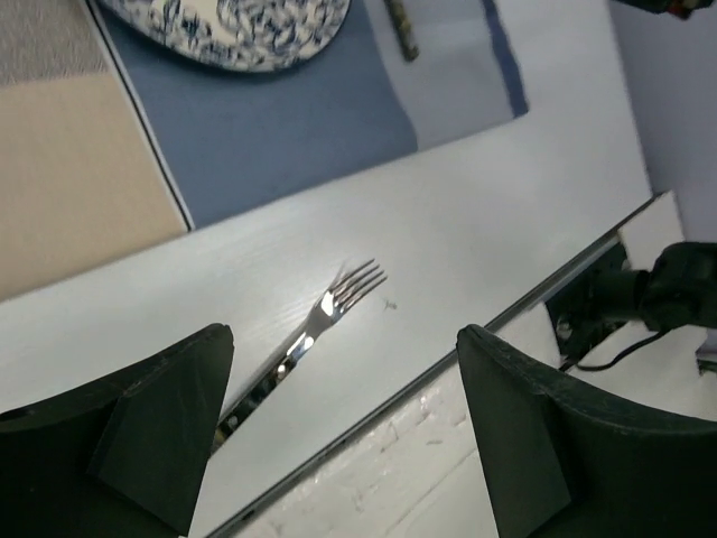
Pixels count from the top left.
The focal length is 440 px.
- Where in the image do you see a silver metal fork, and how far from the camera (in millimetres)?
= 324,322, 343 mm
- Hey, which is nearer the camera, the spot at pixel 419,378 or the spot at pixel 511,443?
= spot at pixel 511,443
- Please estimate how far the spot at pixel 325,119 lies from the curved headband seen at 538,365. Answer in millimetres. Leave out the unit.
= not visible
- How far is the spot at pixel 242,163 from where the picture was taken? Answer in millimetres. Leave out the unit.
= 305
